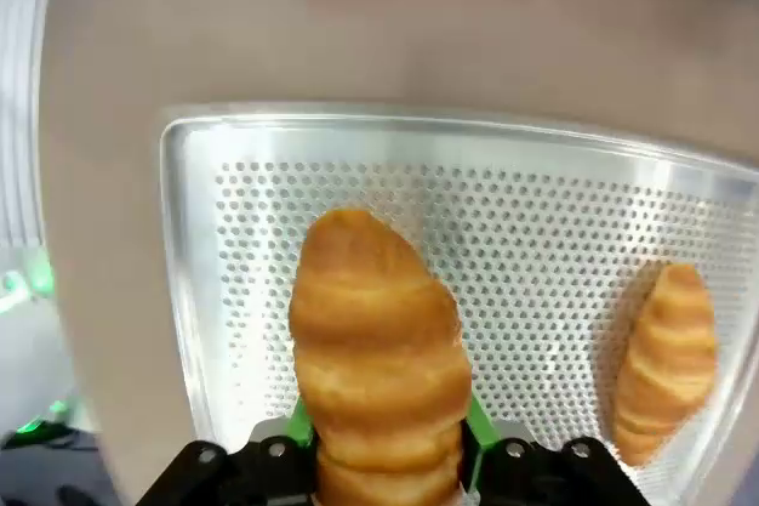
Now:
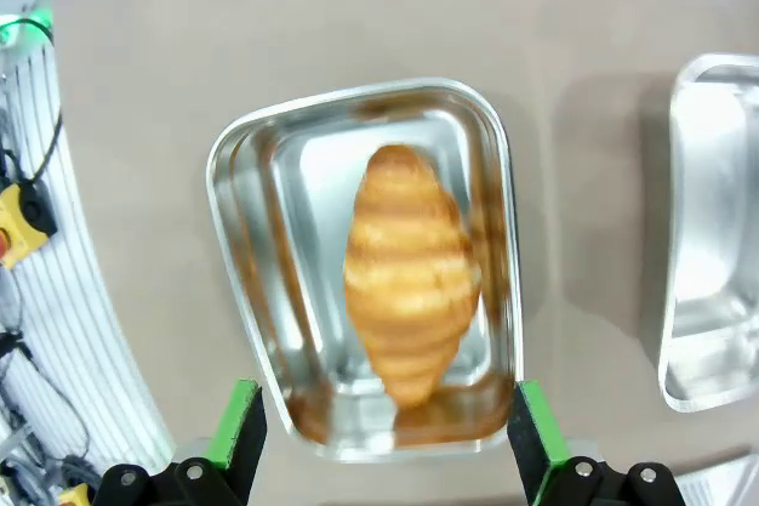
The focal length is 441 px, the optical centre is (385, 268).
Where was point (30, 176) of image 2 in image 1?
out of view
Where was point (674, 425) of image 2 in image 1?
[689, 59]
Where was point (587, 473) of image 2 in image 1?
on the gripper
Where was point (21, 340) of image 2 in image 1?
out of view
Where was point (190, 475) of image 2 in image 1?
on the gripper
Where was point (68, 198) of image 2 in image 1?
out of view
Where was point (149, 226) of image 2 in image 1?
out of view
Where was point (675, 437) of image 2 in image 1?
[694, 82]
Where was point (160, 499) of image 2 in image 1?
on the gripper
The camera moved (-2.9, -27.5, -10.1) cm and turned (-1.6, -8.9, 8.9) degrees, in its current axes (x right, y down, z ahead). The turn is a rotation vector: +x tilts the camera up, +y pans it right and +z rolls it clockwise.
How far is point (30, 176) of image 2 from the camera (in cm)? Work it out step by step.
Match in image 1: out of view, so can't triangulate
Depth ≈ 40.7 cm
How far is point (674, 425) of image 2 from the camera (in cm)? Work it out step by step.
Match in image 1: (689, 59)
Lens distortion: too large to triangulate
Depth ≈ 26.5 cm
